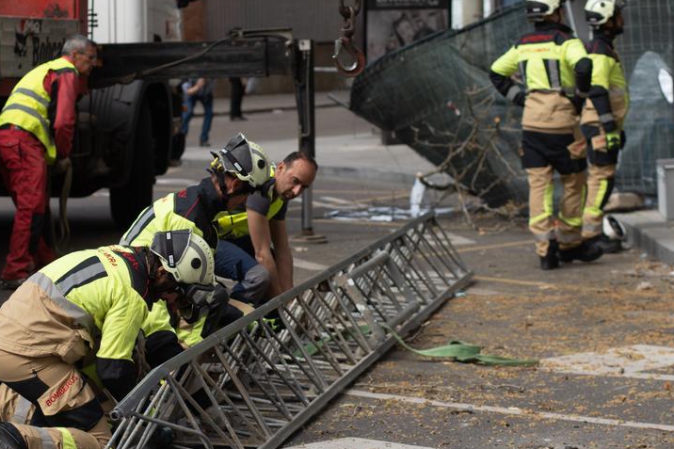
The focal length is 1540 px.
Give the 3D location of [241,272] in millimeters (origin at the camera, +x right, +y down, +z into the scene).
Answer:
(-492, 247, 7943)

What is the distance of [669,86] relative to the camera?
13.9 m

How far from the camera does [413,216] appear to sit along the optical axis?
14509 millimetres

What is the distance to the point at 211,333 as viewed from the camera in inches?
272

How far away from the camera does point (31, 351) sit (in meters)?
5.91

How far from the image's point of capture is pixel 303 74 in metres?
12.7

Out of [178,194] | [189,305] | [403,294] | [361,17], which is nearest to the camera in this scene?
[189,305]

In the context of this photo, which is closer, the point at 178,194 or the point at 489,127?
the point at 178,194

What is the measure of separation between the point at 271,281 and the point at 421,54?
22.1 ft

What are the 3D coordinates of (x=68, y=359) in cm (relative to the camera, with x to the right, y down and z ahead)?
(-104, 52, 598)

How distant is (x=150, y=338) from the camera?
6350 millimetres

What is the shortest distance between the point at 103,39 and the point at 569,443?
834cm

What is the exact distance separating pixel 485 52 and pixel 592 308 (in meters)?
4.77

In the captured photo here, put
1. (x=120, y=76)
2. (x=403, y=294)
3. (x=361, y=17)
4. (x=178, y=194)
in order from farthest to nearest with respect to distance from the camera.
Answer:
(x=361, y=17) → (x=120, y=76) → (x=403, y=294) → (x=178, y=194)

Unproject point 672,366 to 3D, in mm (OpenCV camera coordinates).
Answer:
(1704, 721, 7985)

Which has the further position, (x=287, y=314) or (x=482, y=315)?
(x=482, y=315)

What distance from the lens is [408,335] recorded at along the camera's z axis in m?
8.80

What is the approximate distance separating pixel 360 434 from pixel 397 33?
15604 millimetres

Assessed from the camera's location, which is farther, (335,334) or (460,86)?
(460,86)

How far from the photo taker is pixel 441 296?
32.4 ft

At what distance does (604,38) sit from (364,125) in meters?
18.4

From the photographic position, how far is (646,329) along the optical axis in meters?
9.03

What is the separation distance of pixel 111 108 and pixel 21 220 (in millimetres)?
2628
